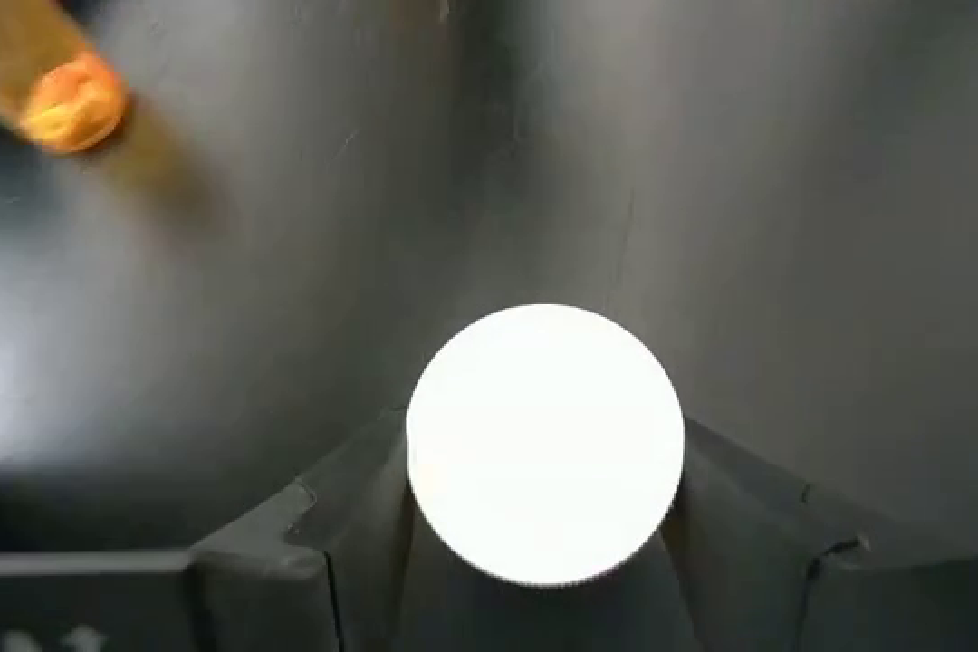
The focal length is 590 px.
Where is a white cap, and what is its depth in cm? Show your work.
Position in the image: (546, 441)
Endpoints: (536, 307), (555, 585)
Apparent size = sqrt((555 - 536)^2 + (585 - 307)^2) = 279 px
Physical size ≈ 4.6 cm
Depth = focal length * physical size / apparent size = 590 * 4.6 / 279 = 9.7 cm
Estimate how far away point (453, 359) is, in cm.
10.4
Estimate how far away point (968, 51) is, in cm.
18.3
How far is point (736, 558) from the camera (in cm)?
7.9
